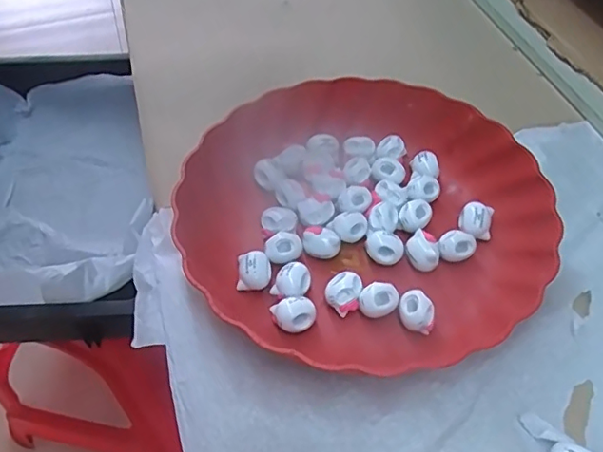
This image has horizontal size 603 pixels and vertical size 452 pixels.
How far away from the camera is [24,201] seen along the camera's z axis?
0.768 metres

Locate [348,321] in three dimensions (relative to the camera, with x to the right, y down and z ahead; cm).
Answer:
(3.0, 6.2, 35.5)

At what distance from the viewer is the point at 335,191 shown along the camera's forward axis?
15.71 inches

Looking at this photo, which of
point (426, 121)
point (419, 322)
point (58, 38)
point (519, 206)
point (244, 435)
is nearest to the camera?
point (244, 435)

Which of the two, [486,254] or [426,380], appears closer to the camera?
[426,380]

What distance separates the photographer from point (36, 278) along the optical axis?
524 mm

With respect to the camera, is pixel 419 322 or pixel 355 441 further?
pixel 419 322

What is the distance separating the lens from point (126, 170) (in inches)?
31.15

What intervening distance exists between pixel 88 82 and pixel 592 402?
802mm

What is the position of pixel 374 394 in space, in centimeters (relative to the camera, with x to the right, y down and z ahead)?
(4.2, 9.7, 31.4)

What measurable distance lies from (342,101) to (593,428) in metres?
0.283

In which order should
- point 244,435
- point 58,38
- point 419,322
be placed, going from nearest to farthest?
point 244,435, point 419,322, point 58,38

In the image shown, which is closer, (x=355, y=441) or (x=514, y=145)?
(x=355, y=441)

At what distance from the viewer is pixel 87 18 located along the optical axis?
2.226m

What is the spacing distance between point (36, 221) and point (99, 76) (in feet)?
0.853

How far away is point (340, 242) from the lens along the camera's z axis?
0.372m

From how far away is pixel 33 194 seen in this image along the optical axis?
0.777 meters

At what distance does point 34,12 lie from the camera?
2154 mm

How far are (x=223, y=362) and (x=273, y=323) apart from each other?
4.3cm

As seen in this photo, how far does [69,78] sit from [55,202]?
20.6 centimetres

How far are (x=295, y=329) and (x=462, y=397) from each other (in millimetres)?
105

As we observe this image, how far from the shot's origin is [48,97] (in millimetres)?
875

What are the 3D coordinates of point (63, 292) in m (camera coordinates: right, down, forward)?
(-0.243, 0.068, 0.559)
